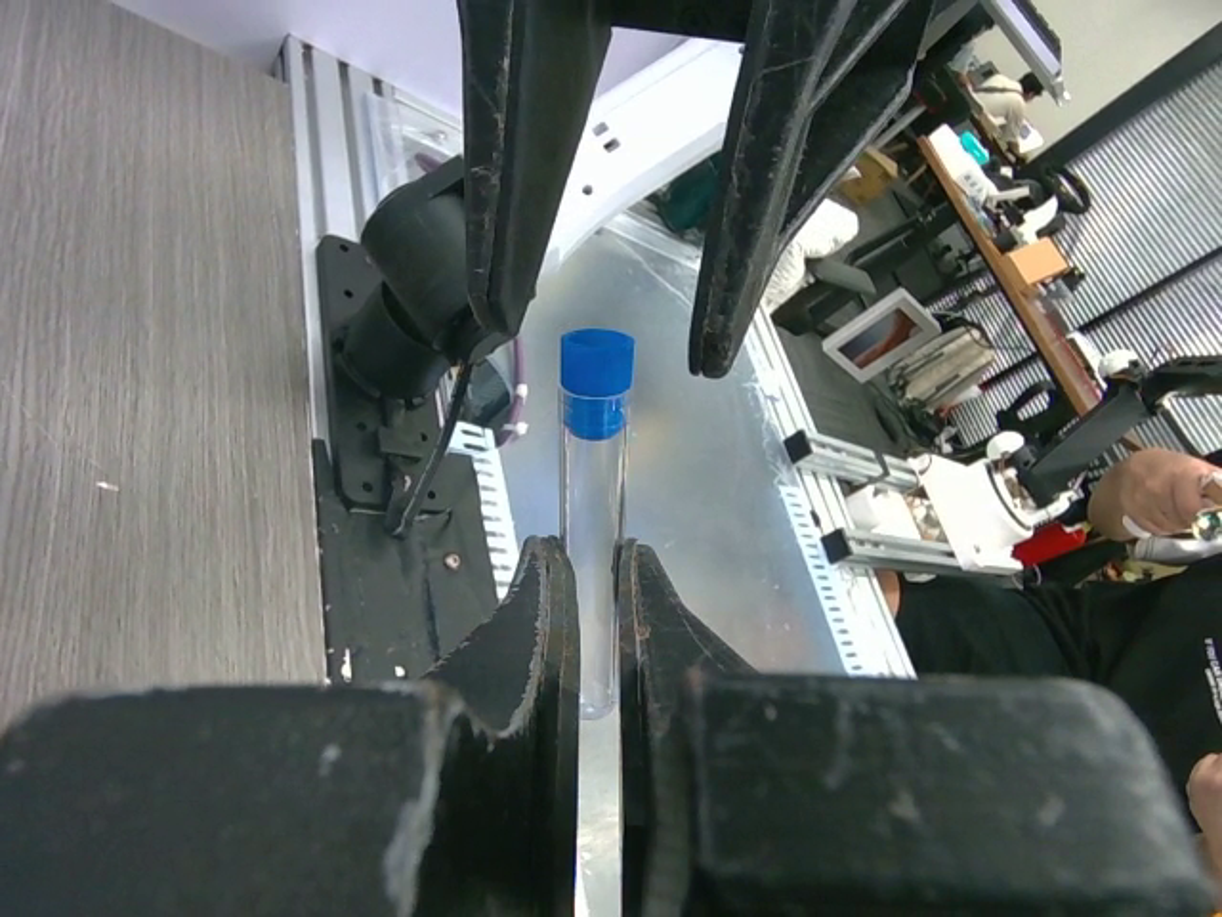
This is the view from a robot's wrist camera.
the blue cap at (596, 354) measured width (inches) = 0.5
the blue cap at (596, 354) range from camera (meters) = 0.123
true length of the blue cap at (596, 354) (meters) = 0.018
